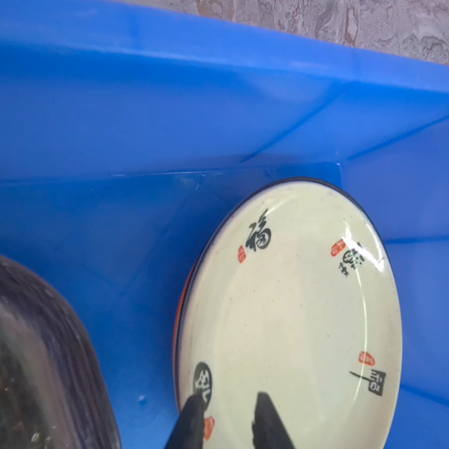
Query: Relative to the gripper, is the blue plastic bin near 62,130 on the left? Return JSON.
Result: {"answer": true}
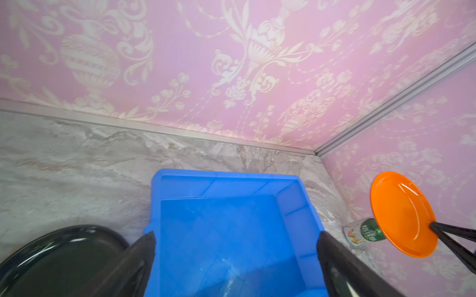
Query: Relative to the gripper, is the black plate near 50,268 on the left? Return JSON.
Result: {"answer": true}
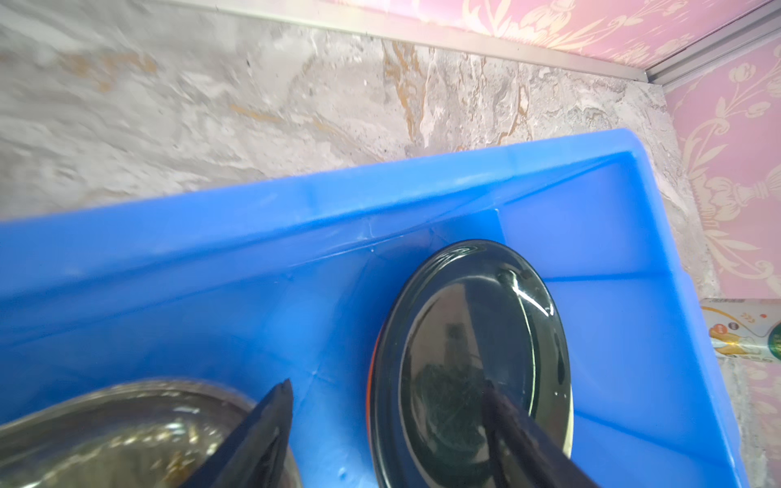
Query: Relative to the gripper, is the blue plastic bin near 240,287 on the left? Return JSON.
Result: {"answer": true}
